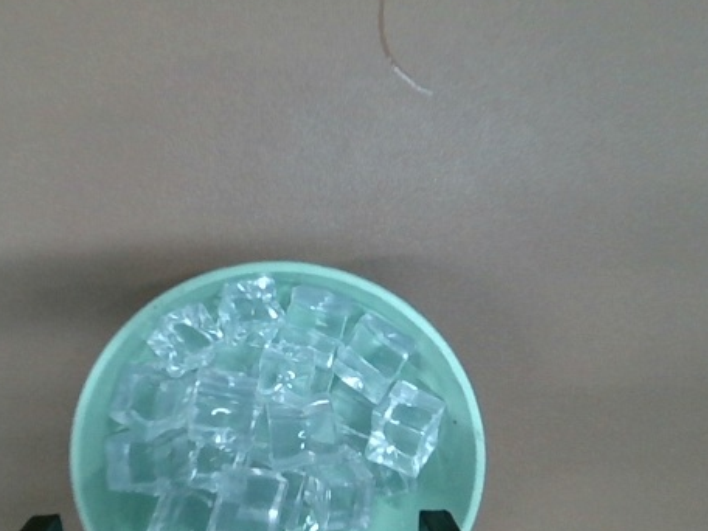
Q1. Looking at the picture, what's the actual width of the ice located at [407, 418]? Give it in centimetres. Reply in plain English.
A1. The real-world width of the ice located at [407, 418] is close to 2.3 centimetres.

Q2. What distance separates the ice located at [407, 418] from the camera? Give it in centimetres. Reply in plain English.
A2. The camera is separated from the ice located at [407, 418] by 21.1 centimetres.

